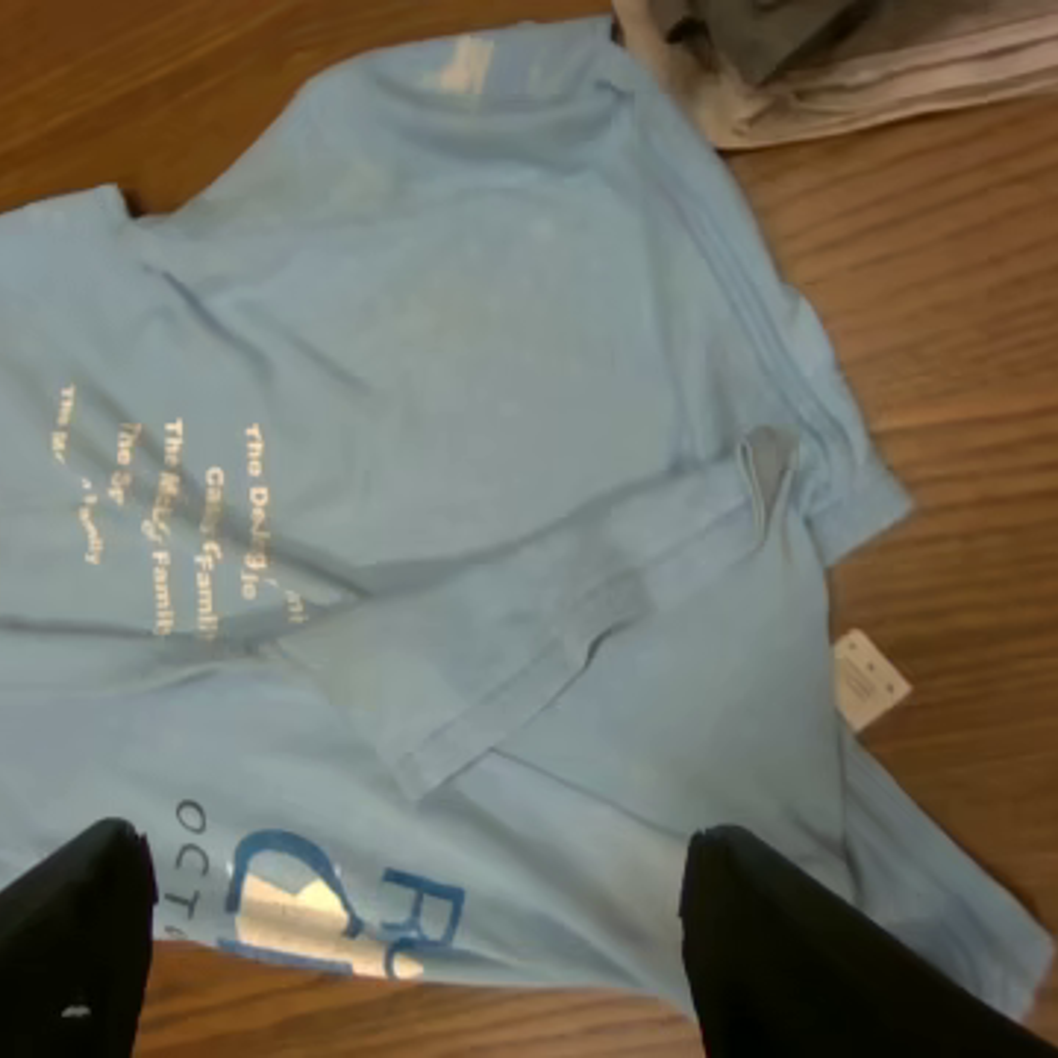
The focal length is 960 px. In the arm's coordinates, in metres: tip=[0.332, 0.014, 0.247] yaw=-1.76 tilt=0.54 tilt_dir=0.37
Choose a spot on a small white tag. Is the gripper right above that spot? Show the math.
Small white tag: pixel (871, 686)
Spot straight below the gripper: (638, 640)
Gap right in the picture ≈ 0.075 m
Gap up in the picture ≈ -0.013 m
Picture right, in the arm's axes = (cos(yaw), sin(yaw)) = (cos(-1.76), sin(-1.76)) = (-0.188, -0.982)
Picture up, in the arm's axes = (-sin(yaw), cos(yaw)) = (0.982, -0.188)
Move = gap right · picture right + gap up · picture up = 0.075 · (-0.188, -0.982) + (-0.013) · (0.982, -0.188) = (-0.027, -0.071) m
Goal = tip + move = (0.332, 0.014) + (-0.027, -0.071) = (0.305, -0.057) m
Length of the move = √((-0.027)² + (-0.071)²) = 0.076 m
Lined up (within 0.02 m)? 0.076 ≥ 0.02, so no
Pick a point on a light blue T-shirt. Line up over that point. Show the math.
Light blue T-shirt: pixel (268, 524)
Spot straight below the gripper: (638, 640)
Gap right in the picture ≈ -0.148 m
Gap up in the picture ≈ 0.042 m
Picture right, in the arm's axes = (cos(yaw), sin(yaw)) = (cos(-1.76), sin(-1.76)) = (-0.188, -0.982)
Picture up, in the arm's axes = (-sin(yaw), cos(yaw)) = (0.982, -0.188)
Move = gap right · picture right + gap up · picture up = -0.148 · (-0.188, -0.982) + 0.042 · (0.982, -0.188) = (0.069, 0.137) m
Goal = tip + move = (0.332, 0.014) + (0.069, 0.137) = (0.401, 0.151) m
Length of the move = √(0.069² + 0.137²) = 0.153 m
Lined up to begin with (within 0.02 m)? 0.153 ≥ 0.02, so no
